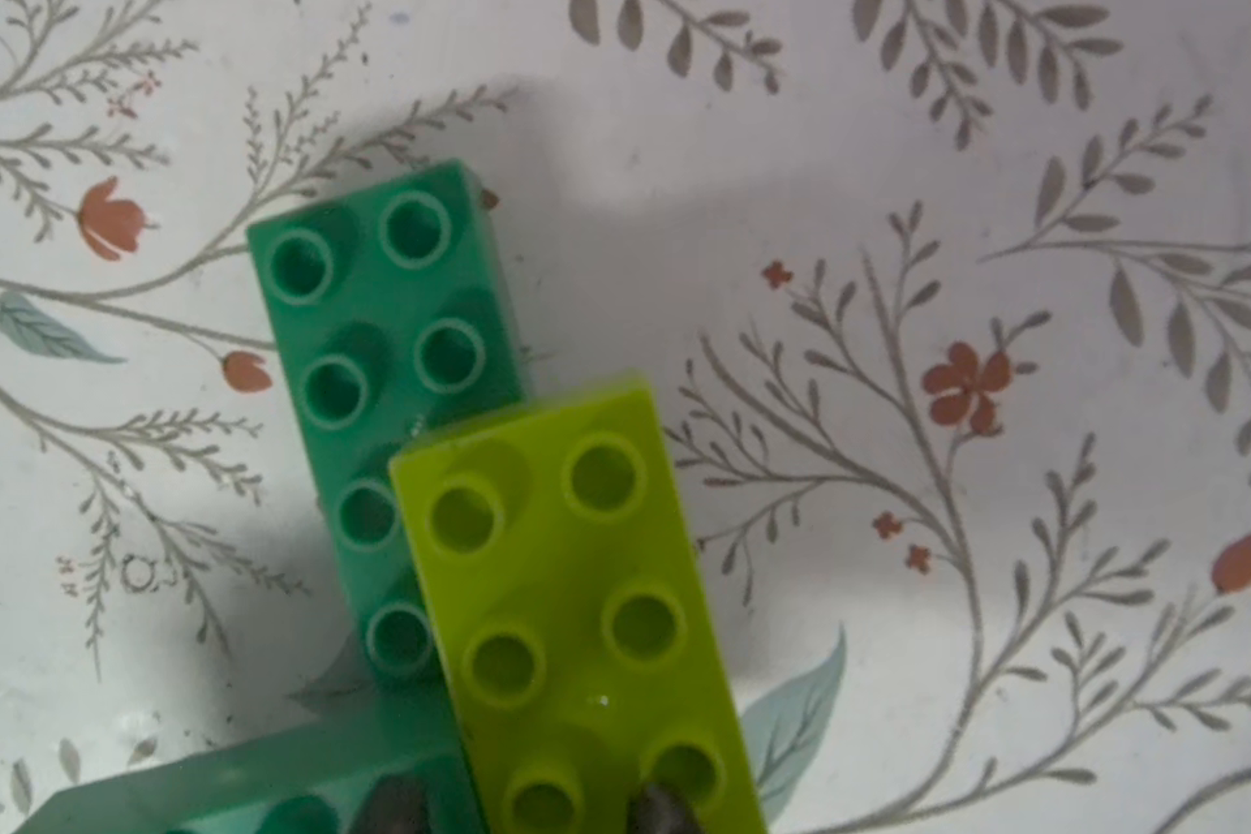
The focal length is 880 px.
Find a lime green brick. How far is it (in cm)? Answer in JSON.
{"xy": [544, 520], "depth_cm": 9.9}
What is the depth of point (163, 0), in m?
0.14
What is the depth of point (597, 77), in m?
0.14
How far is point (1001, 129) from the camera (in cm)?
13.2
